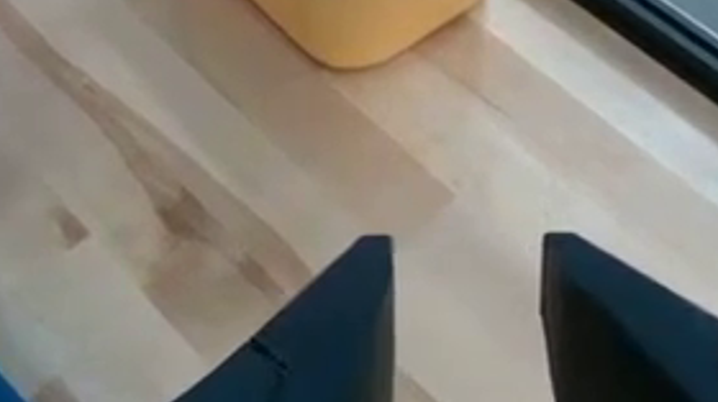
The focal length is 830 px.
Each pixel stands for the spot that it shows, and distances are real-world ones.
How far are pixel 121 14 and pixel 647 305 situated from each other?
1.298 feet

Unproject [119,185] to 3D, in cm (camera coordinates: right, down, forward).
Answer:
(-10.6, -0.8, 38.0)

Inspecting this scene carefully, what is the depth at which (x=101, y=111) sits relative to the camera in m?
0.401

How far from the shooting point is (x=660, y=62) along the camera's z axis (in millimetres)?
427

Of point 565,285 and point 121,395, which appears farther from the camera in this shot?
point 121,395

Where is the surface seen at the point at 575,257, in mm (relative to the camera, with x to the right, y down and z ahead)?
(25, 6, 97)

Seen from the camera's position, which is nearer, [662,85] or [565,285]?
[565,285]

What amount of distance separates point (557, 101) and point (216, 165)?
0.169 metres

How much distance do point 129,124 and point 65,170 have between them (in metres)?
0.036

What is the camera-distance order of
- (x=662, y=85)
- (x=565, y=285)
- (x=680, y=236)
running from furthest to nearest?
(x=662, y=85) > (x=680, y=236) > (x=565, y=285)

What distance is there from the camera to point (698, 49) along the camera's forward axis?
0.418 meters

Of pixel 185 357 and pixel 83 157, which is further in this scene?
pixel 83 157

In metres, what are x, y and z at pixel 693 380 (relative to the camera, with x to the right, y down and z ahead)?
(0.027, 0.015, 0.068)

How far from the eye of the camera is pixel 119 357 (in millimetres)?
341

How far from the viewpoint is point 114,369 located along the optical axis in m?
0.338

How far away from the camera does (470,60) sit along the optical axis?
42.4 cm

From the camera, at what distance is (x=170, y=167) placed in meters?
0.386

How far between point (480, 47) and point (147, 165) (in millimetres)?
176

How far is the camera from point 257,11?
43.5 cm

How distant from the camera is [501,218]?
0.378 m

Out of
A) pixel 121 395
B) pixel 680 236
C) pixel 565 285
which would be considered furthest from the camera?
pixel 680 236

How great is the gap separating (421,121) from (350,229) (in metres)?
0.068

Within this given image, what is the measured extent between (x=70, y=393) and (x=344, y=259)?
0.268 meters
